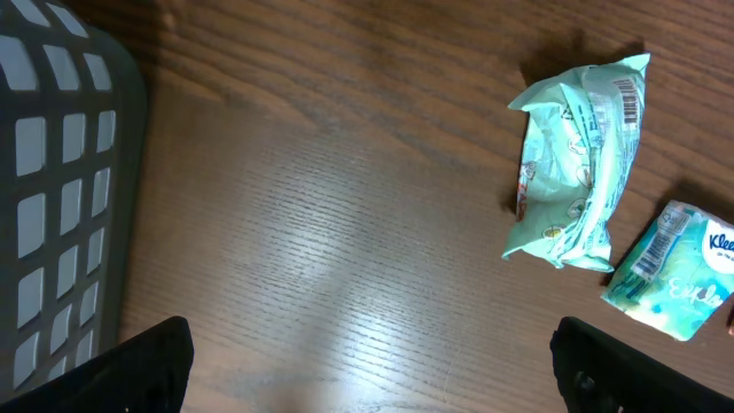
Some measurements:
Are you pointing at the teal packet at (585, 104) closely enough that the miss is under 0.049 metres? no
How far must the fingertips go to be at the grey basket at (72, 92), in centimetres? 17 centimetres
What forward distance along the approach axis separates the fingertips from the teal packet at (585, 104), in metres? 0.12 metres
